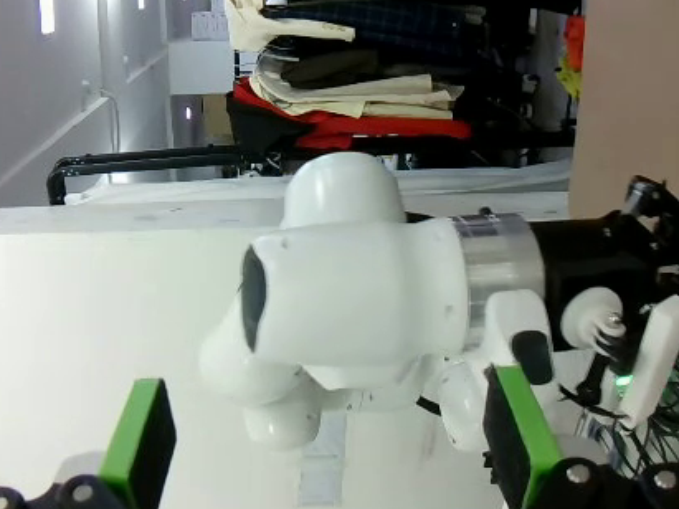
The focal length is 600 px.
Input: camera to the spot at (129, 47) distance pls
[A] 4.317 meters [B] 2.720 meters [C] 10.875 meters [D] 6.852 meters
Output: [A]
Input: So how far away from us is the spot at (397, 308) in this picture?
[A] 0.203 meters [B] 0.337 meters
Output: [B]
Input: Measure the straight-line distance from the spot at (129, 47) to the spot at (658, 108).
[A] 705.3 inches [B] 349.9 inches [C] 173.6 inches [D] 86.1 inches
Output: [C]
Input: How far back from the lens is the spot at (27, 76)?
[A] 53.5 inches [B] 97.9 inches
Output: [B]
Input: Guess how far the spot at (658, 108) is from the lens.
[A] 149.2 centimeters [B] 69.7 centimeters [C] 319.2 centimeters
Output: [B]
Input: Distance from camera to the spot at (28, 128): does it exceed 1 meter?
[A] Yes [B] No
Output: [A]
